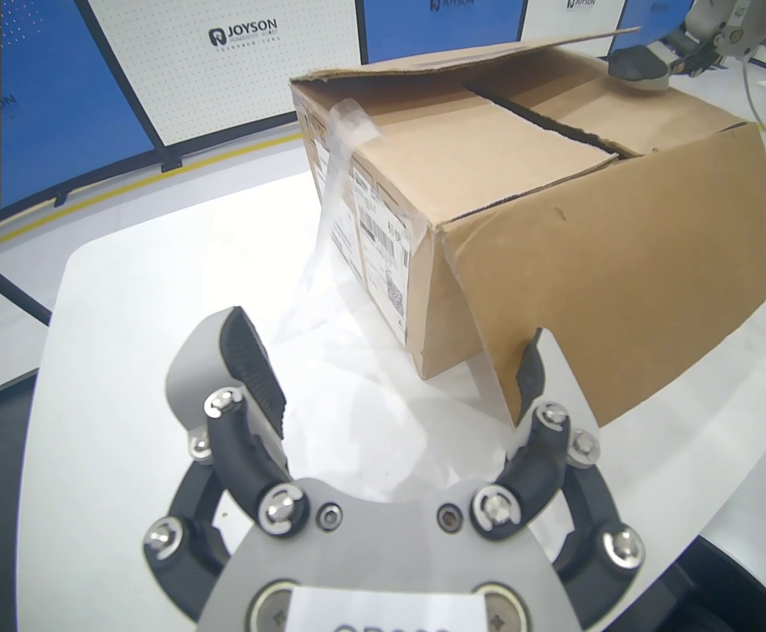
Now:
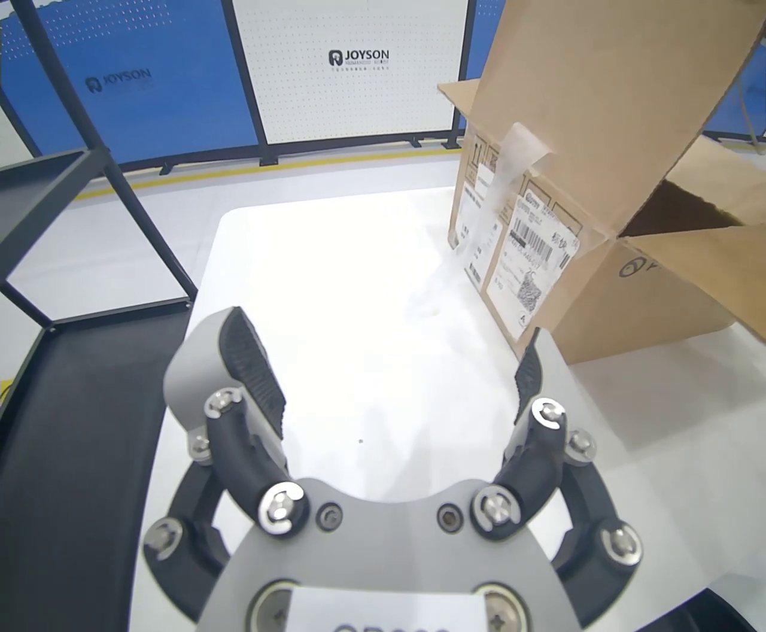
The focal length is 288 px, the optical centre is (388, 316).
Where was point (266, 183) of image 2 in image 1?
[171, 190]
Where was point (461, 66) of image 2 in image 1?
[358, 27]
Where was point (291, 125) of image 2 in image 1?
[185, 120]
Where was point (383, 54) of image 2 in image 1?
[270, 24]
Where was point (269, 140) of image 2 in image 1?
[166, 141]
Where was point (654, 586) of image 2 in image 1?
hidden
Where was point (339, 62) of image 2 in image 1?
[222, 41]
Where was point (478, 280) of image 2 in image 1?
[360, 278]
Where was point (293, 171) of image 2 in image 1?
[199, 171]
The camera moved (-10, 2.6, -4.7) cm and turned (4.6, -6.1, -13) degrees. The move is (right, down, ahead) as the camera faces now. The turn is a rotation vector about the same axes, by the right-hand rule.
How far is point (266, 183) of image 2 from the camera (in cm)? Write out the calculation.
In image 1: (171, 190)
Lens distortion: too large to triangulate
Depth by eye: about 197.8 cm
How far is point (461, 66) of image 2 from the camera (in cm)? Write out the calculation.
In image 1: (358, 27)
Lens distortion: too large to triangulate
Depth by eye: about 206.8 cm
